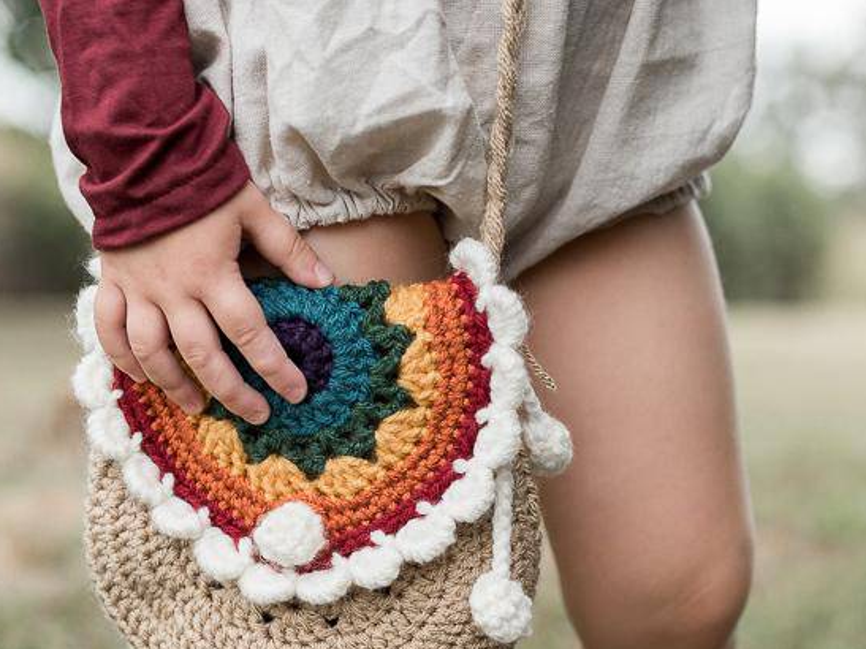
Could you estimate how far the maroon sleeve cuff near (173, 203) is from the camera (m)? 0.803 metres
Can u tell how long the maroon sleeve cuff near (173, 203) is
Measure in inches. 2.4 inches
